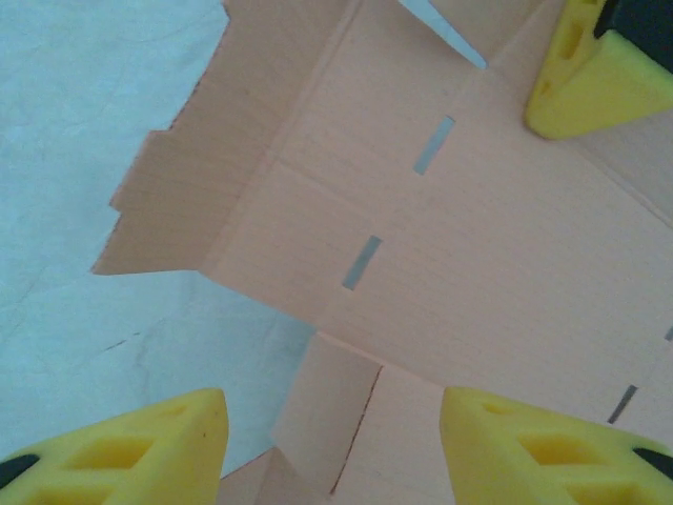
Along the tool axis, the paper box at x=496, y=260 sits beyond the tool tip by 0.060 meters.
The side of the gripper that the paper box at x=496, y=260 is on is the right.
